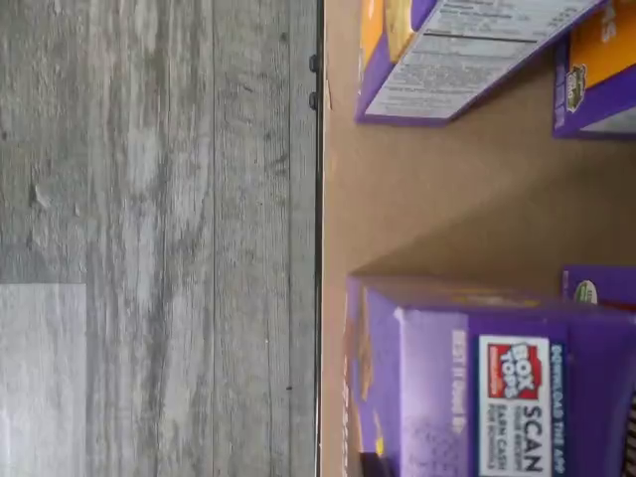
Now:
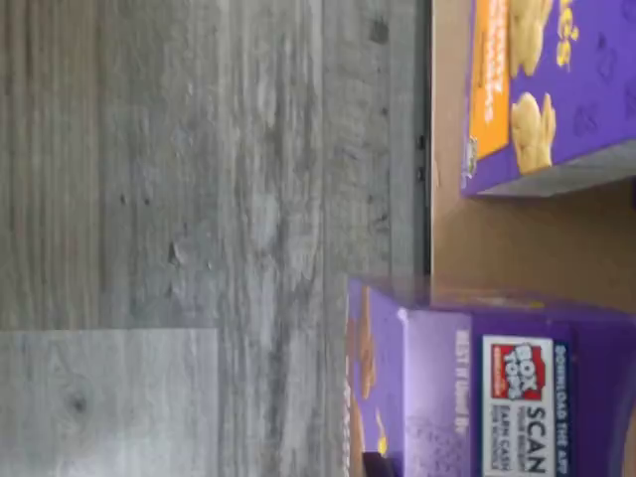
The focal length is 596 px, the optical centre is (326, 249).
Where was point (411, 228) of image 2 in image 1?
[315, 171]
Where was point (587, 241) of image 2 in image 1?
[499, 177]
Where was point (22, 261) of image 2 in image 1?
out of view
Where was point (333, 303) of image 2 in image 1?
[224, 256]
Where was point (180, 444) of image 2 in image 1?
[42, 417]
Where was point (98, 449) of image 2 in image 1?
out of view
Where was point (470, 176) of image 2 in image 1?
[360, 93]
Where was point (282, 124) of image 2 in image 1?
[165, 49]
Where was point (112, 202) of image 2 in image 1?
out of view
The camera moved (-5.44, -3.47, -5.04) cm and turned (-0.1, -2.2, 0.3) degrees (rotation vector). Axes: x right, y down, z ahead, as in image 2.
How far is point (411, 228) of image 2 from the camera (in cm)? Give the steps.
Match in image 1: (315, 171)
Lens distortion: small
Corrected for the turn = (315, 171) rotated by (0.1, 2.2, -0.3) degrees = (337, 170)
Shift in x = 337 - 411 = -74 px
Pixels from centre = 337 - 326 = 11 px
Depth = (focal length * move right - pixels from centre * move ahead) / shift = (596 * (-5.44) - 11 * (-5.04)) / (-74) = (-3242.24 - (-55.44)) / (-74) = -3186.8 / (-74) = 43.1 cm
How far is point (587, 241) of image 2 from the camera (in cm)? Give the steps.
Match in image 1: (499, 177)
Lens distortion: small
Corrected for the turn = (499, 177) rotated by (0.1, 2.2, -0.3) degrees = (524, 174)
Shift in y = 174 - 241 = -67 px
Pixels from centre = 174 - 249 = -75 px
Depth = (focal length * move down - pixels from centre * move ahead) / shift = (596 * (-3.47) - (-75) * (-5.04)) / (-67) = (-2068.12 - 378) / (-67) = -2446.12 / (-67) = 36.5 cm
